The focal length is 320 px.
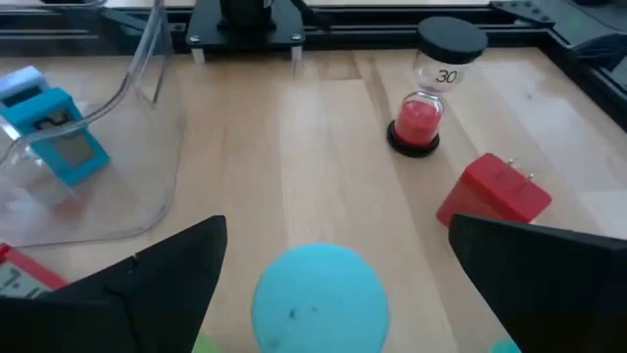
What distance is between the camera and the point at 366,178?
0.259 metres

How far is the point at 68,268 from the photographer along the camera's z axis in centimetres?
20.1

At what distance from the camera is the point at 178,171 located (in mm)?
255

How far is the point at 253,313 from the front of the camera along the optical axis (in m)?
0.101

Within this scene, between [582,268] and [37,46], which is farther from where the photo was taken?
[37,46]

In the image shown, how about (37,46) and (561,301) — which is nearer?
(561,301)

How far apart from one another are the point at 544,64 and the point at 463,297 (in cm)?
32.9

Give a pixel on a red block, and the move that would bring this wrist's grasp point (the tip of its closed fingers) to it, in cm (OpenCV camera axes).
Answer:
(495, 191), offset (9.8, -0.8, 8.0)

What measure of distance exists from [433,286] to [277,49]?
0.924 ft

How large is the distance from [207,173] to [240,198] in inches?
1.49

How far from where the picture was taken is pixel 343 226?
231mm

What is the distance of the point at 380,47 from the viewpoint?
0.380m

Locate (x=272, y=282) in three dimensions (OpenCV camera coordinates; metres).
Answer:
(-0.013, 0.036, 0.106)

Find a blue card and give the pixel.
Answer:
(60,141)

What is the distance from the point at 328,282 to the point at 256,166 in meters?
0.169

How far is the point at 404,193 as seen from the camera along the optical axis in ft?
0.825

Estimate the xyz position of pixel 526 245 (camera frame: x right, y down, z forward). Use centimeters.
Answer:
(5.1, 1.7, 7.5)

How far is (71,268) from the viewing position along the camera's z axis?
20.2 centimetres

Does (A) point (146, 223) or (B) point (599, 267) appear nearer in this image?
(B) point (599, 267)
